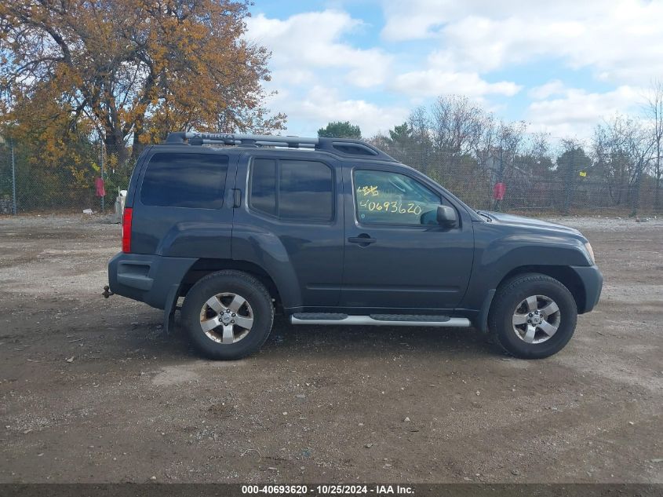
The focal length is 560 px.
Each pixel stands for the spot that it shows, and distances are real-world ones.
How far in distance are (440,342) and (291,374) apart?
1.82 meters

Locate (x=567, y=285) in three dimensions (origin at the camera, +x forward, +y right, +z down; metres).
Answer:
(5.69, 2.42, 0.38)

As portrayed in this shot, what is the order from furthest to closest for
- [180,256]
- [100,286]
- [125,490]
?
1. [100,286]
2. [180,256]
3. [125,490]

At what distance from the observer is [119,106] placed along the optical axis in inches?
808

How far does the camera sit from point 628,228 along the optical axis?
1700 cm

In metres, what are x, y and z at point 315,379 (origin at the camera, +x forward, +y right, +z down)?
(4.87, -0.14, 1.15)

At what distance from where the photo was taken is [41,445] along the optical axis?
12.1 ft

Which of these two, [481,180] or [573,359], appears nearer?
[573,359]

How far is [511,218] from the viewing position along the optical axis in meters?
5.95

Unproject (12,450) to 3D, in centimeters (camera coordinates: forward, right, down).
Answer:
(361, -207, 131)

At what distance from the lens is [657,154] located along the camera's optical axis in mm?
20531

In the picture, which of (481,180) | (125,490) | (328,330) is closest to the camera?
(125,490)

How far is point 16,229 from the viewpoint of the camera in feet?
51.8

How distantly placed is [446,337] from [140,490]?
3.81 m

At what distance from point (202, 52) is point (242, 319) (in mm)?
17825

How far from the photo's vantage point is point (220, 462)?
3.51 metres

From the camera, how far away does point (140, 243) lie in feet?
17.1

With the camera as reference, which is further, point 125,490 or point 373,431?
point 373,431

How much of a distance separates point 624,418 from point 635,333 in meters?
2.48

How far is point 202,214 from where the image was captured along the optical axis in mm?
5230

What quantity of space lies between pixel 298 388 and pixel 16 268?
7420mm

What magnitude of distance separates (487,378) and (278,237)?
7.54 ft
